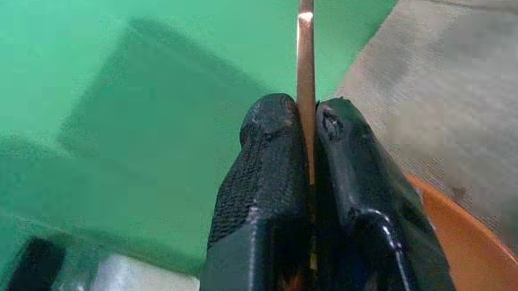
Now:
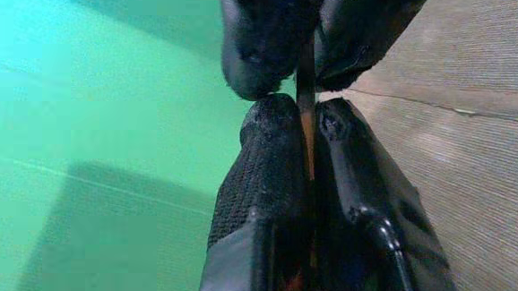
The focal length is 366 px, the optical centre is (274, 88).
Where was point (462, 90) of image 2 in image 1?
out of view
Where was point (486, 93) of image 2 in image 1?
out of view
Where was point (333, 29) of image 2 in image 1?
moved
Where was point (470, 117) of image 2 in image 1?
out of view
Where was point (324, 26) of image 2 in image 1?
moved
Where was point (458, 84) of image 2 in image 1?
out of view
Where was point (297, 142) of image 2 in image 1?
on the gripper
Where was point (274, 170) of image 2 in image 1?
on the gripper
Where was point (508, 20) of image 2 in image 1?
out of view
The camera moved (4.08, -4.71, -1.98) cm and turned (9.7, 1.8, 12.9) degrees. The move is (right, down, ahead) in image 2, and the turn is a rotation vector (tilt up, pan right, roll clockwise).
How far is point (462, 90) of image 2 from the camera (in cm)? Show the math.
Match in image 1: out of view, so can't triangulate
Estimated depth ≈ 21.4 cm
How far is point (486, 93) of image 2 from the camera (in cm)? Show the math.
Match in image 1: out of view, so can't triangulate
Estimated depth ≈ 19.9 cm
